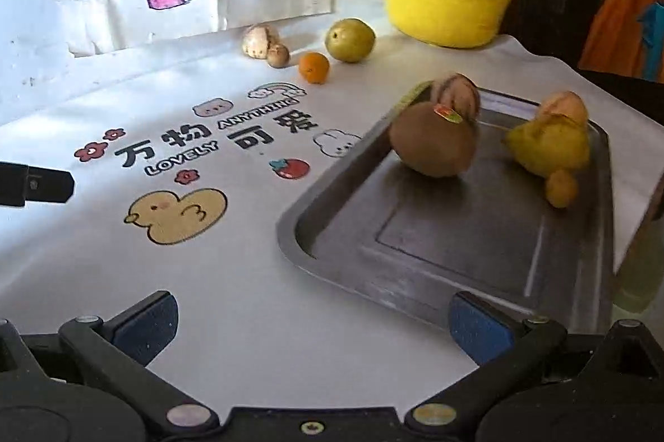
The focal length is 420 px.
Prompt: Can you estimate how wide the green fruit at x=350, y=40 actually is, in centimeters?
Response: 5.5 centimeters

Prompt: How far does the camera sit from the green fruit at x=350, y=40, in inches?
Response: 17.8 inches

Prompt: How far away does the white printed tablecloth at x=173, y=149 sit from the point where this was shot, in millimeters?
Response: 335 millimeters

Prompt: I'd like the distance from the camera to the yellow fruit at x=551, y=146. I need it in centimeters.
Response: 27.6 centimeters

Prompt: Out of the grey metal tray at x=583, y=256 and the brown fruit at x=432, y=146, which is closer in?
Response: The grey metal tray

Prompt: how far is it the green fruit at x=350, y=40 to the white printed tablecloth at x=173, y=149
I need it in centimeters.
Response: 24.0 centimeters

